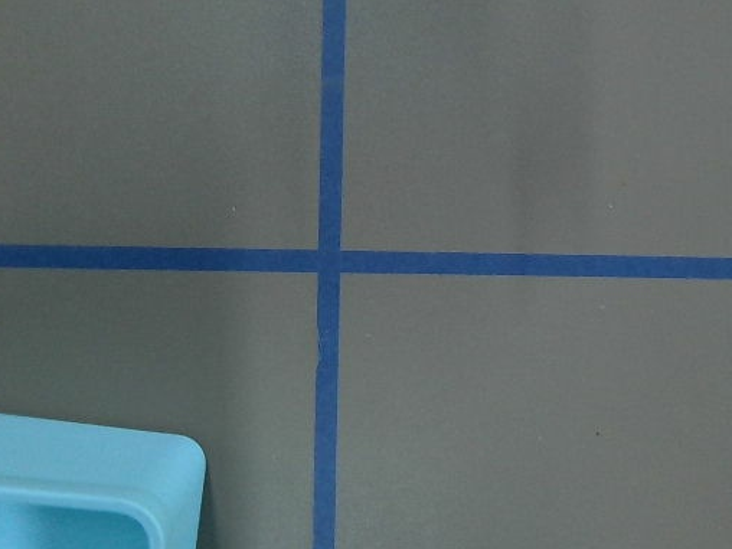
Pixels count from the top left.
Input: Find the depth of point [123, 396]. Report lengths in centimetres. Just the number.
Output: 29.9
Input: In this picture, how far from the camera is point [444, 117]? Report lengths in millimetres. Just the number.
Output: 298
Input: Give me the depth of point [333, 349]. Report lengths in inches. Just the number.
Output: 11.8
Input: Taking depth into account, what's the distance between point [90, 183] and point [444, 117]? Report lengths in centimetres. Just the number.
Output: 15.8
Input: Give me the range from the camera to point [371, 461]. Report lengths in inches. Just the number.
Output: 11.9
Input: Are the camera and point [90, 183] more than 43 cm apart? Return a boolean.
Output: False
